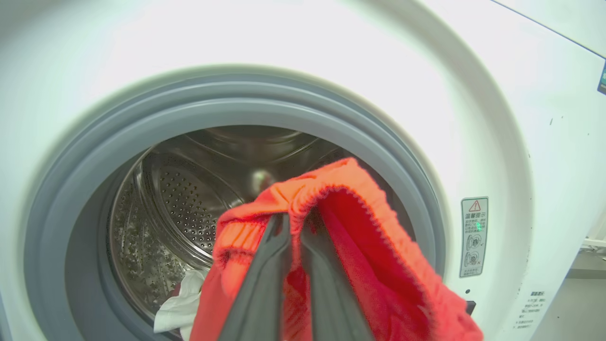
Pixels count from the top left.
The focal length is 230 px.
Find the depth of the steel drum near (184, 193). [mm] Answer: 520 mm
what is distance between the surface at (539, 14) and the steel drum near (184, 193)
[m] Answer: 0.587 m
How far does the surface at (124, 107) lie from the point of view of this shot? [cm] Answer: 13.3 cm
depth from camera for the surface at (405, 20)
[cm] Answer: 13.7 cm
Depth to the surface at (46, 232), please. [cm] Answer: 14.2 cm
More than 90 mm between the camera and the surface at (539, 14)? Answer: yes
